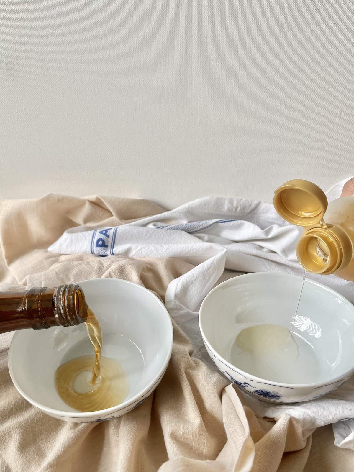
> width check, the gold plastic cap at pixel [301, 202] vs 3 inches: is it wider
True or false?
False.
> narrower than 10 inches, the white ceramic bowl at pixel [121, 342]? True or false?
True.
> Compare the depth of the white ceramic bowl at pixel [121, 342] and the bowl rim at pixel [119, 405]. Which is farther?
The white ceramic bowl.
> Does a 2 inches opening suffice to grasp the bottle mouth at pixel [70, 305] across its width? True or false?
True.
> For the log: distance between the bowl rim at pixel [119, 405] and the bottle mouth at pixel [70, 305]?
3.2 inches.
